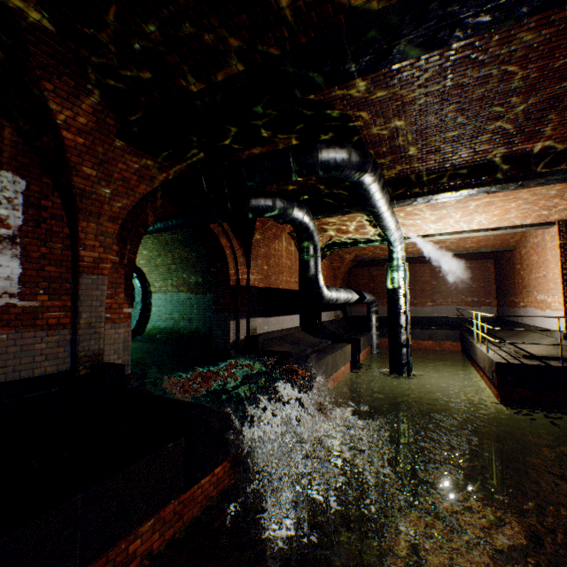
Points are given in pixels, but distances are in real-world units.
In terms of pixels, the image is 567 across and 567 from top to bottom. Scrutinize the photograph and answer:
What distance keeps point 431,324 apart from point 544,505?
40.5 feet

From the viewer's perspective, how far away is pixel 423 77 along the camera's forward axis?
143 inches

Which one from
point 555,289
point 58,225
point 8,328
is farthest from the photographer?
point 555,289

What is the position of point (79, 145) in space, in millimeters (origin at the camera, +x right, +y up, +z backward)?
(-2968, 2003, -4121)

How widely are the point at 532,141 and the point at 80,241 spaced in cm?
814

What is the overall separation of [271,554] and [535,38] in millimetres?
9499

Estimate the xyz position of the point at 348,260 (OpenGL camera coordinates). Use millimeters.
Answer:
(4009, 1391, -17453)

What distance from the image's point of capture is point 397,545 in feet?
26.1

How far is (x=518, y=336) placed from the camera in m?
12.0

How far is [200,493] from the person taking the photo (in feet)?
13.3

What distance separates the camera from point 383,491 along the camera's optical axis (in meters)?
10.0

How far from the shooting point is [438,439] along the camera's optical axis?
13.8m

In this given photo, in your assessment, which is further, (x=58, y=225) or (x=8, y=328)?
(x=58, y=225)

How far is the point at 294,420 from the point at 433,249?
1253cm

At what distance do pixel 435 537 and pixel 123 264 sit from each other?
1103cm

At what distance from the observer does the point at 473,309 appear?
18.8 metres

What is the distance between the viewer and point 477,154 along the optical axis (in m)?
5.64

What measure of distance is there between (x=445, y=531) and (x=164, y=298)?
11.7 metres

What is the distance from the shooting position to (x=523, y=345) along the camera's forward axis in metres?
10.1

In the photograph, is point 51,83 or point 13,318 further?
point 13,318

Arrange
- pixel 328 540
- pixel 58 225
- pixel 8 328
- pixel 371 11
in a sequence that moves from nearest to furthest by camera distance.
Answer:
pixel 371 11, pixel 8 328, pixel 58 225, pixel 328 540

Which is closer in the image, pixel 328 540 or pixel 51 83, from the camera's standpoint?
pixel 51 83

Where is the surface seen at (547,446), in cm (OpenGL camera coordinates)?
(710, -438, -764)
